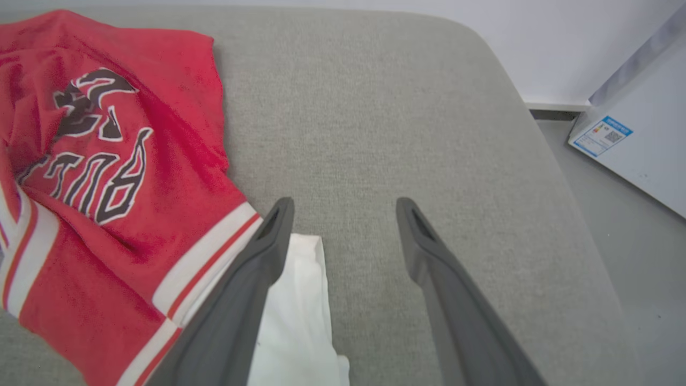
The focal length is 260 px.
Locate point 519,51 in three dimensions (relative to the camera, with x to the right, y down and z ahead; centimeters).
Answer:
(40.3, -31.2, 57.6)

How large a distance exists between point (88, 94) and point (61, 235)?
4.36 inches

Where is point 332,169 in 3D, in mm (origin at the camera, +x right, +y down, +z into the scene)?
(-7, -16, 209)

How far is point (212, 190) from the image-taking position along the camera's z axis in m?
0.175

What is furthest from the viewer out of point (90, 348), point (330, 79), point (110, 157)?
point (330, 79)

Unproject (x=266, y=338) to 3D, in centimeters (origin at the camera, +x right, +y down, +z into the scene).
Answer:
(-4.1, 8.2, 14.2)

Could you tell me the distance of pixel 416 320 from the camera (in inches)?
6.30

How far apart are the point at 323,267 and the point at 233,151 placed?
0.118 m

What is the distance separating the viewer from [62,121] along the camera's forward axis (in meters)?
0.199

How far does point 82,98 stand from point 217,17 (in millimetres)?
188

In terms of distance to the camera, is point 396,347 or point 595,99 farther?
point 595,99

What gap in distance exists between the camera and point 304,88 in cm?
25.3

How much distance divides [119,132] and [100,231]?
0.079m

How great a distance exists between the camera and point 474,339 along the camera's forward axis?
0.192ft

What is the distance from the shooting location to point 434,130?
238mm

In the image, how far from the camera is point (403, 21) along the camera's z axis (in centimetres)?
34.3

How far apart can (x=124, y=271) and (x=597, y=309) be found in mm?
306

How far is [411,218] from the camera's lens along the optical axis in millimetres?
95

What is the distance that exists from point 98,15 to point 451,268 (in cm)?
48.5

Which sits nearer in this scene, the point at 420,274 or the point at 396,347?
the point at 420,274

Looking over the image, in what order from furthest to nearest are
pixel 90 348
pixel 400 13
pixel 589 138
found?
pixel 589 138 > pixel 400 13 > pixel 90 348

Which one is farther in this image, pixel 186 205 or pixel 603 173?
pixel 603 173

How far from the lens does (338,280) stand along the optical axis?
169 mm
